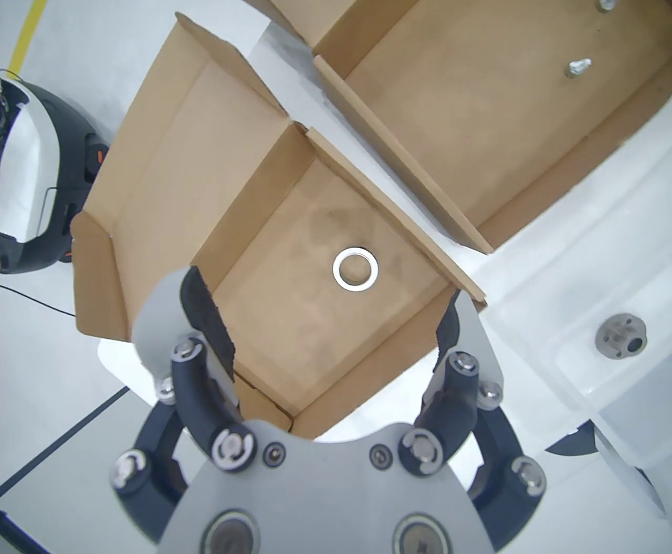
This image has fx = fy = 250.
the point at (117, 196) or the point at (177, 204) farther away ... the point at (117, 196)
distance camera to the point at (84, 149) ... 0.876 m
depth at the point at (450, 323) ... 0.105 m
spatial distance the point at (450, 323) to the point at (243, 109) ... 0.256 m
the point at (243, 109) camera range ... 0.231 m
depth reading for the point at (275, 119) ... 0.208 m
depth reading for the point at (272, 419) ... 0.335 m
